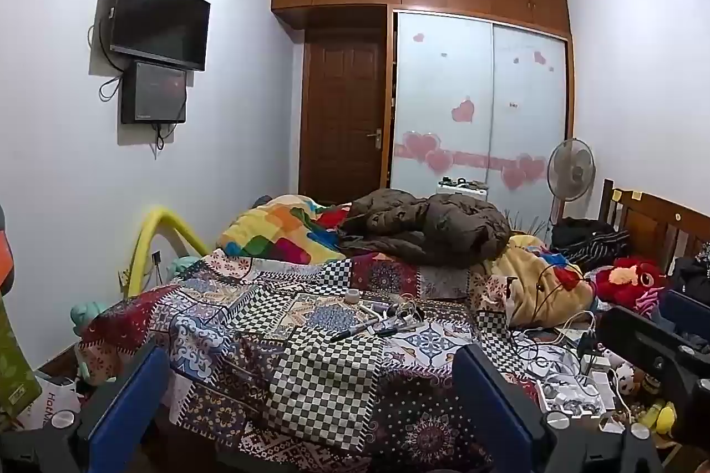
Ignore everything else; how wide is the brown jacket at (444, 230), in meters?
about 0.200 meters
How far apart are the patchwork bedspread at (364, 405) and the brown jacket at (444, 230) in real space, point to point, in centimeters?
about 54.3 centimeters
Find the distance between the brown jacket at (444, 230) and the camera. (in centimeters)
about 90.3 centimeters
